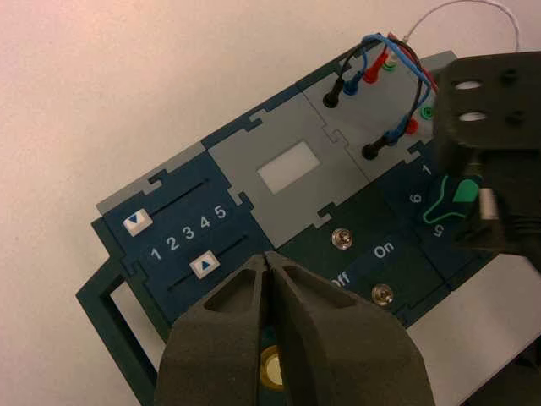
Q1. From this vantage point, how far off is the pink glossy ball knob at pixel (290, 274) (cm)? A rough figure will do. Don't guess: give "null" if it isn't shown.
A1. null

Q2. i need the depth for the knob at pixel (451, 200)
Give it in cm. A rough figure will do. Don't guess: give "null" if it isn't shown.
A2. 30 centimetres.

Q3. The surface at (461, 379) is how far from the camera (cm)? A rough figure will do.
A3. 38 centimetres.

